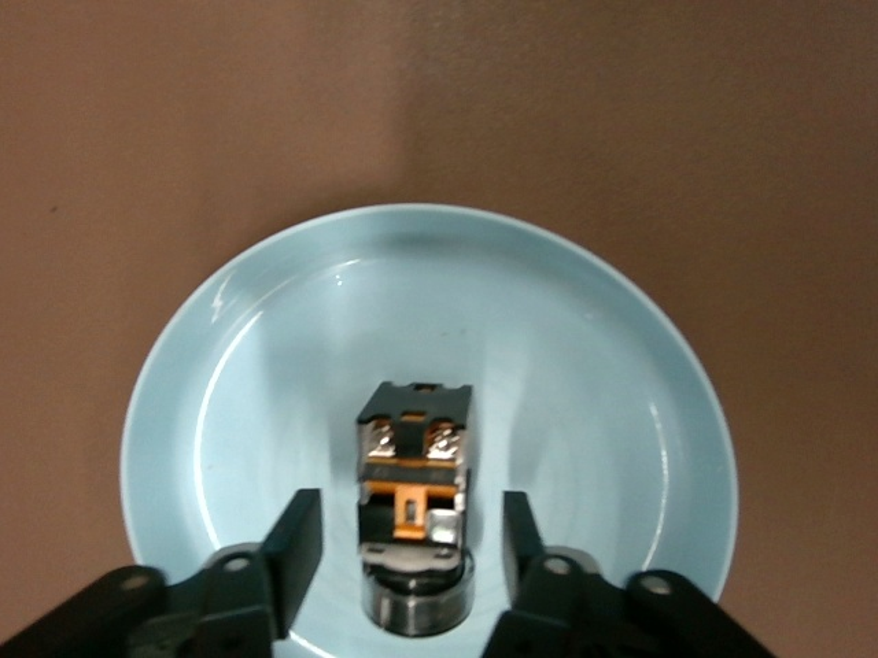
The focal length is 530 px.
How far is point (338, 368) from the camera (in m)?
0.167
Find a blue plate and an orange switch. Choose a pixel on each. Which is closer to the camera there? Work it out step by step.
Blue plate: pixel (275, 370), depth ≈ 16.8 cm
Orange switch: pixel (413, 459), depth ≈ 13.5 cm
Depths: 13.5 < 16.8
Answer: orange switch
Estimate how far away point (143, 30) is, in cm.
15.5
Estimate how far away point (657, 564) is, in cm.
16.9
